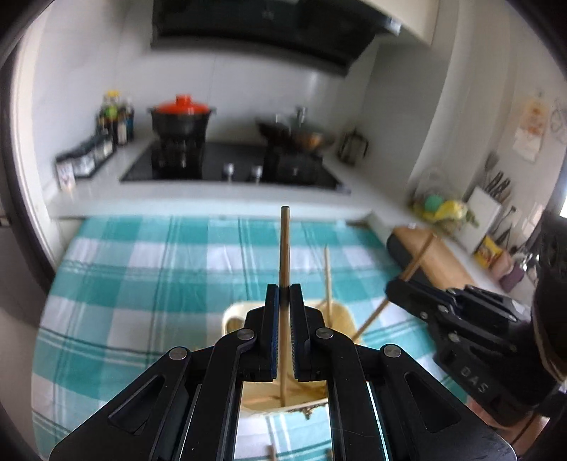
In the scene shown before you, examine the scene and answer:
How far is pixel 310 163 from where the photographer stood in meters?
0.79

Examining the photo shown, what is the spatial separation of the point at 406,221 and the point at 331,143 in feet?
1.30

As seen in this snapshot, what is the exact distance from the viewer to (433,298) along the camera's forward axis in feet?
0.37

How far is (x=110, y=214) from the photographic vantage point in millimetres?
444

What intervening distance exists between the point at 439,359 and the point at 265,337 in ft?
0.31

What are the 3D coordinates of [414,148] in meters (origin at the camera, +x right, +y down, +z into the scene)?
(0.535, -0.346, 0.715)

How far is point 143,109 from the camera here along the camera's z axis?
727mm

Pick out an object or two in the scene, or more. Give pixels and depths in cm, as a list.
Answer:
- teal checked tablecloth (142,277): 36.0 cm
- wok (301,137): 65.5 cm
- wooden chopstick (284,248): 14.0 cm
- red-lidded pot (181,117): 55.8 cm
- cream utensil holder (234,319): 23.4 cm

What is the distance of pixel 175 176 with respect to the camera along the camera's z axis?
57.1 centimetres

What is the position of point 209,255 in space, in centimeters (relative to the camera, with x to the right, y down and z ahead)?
(-15.5, 4.3, 45.1)

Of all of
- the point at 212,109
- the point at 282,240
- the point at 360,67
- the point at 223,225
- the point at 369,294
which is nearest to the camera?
the point at 282,240

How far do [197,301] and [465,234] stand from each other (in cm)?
95.8

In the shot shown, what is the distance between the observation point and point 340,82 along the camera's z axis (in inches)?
34.98

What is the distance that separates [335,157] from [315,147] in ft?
1.46

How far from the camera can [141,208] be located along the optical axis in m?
0.47

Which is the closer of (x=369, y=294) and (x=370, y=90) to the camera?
(x=369, y=294)

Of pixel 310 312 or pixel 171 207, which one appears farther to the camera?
pixel 171 207

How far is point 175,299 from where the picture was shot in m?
0.35
